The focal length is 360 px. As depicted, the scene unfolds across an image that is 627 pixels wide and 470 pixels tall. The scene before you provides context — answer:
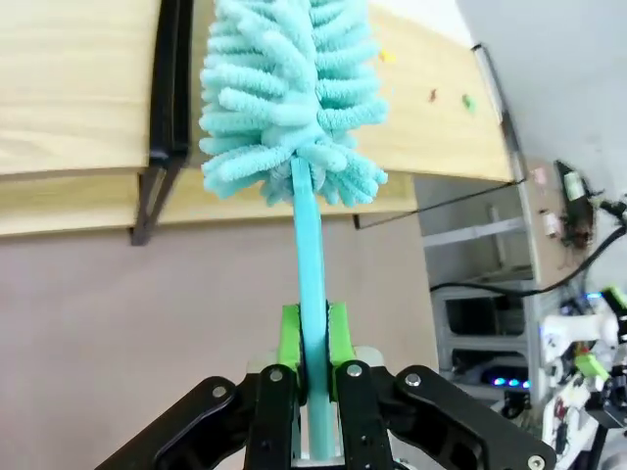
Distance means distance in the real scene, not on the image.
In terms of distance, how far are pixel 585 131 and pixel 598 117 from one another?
17.8cm

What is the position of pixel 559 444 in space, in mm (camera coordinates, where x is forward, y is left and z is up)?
(1289, -1263, -1045)

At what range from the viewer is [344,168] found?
14.1cm

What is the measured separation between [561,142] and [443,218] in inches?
54.63

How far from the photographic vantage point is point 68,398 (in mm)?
390

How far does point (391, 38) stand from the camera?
0.314 metres

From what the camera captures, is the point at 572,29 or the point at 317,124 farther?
the point at 572,29

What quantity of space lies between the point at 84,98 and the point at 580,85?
3004mm

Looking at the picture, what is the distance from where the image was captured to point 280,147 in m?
0.136

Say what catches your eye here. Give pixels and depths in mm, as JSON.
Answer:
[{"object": "shelves", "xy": [79, 88], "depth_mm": 169}, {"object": "duster", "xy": [289, 88], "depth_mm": 132}]

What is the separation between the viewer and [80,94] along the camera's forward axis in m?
0.169

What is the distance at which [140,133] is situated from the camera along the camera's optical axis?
188mm

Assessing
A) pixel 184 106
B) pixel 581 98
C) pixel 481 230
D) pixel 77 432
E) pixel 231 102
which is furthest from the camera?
pixel 581 98

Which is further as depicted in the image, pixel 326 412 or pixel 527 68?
pixel 527 68

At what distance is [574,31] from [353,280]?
249.9 centimetres

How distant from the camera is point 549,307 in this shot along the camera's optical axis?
140.2cm

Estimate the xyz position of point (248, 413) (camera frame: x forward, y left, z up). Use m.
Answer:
(0.103, 0.021, -0.055)

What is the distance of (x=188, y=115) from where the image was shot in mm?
188
